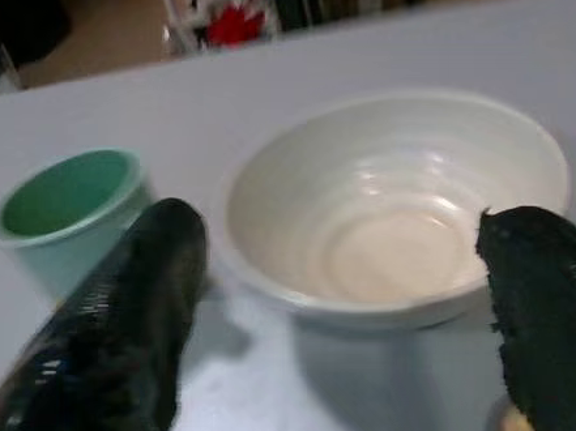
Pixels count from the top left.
Q: Is it the case that the spot at pixel column 545, row 235 is closer to the camera than the spot at pixel column 366, row 176? Answer yes or no.
A: Yes.
Q: Is the camera closer to the spot at pixel column 392, row 430 than to the bowl @ column 392, row 208? Answer yes or no.
A: Yes.
